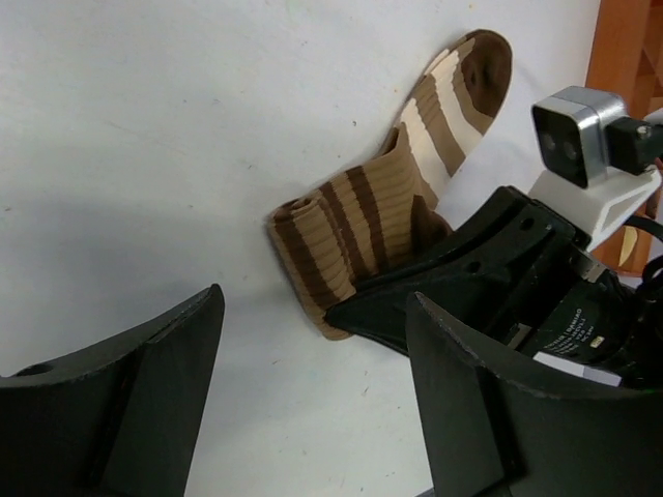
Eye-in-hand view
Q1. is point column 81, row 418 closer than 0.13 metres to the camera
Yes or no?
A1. Yes.

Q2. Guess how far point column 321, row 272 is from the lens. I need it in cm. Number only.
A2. 20.9

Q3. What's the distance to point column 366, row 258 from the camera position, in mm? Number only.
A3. 248

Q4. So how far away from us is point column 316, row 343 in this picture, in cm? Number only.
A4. 24.6

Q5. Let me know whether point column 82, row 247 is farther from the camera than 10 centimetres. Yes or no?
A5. Yes.

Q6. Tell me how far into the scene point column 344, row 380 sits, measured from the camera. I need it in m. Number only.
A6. 0.269

